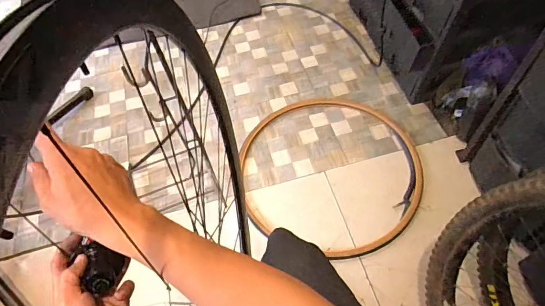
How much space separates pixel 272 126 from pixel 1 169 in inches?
52.08

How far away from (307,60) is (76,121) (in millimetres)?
1019

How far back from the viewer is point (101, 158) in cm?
38.5

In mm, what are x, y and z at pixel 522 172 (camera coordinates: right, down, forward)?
(695, 55, 1016)

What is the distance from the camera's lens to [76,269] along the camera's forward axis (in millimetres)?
437

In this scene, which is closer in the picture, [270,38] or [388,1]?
[388,1]

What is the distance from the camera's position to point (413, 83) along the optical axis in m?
1.466

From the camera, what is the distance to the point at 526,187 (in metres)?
0.735

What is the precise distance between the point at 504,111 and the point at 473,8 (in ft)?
1.074

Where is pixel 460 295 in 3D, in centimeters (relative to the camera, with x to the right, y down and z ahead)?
(54.8, 41.6, 106.5)

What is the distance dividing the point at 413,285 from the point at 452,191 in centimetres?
34.8

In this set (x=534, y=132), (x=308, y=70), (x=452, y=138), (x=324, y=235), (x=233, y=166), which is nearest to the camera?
(x=233, y=166)

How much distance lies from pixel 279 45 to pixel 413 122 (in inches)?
27.53

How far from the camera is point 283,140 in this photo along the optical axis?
142.3 centimetres

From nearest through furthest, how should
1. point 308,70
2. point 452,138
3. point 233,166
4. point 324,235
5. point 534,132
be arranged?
point 233,166 < point 534,132 < point 324,235 < point 452,138 < point 308,70

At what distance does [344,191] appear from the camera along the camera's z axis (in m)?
1.284

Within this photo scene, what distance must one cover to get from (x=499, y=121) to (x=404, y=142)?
1.080 ft

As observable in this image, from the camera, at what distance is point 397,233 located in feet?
3.822

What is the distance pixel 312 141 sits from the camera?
1412mm

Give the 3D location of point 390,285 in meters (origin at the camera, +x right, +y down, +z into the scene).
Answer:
(0.353, 0.398, 1.093)

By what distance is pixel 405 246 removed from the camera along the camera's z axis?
3.778 feet

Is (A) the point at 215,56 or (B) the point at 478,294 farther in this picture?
(A) the point at 215,56

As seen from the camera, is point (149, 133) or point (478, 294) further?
point (149, 133)
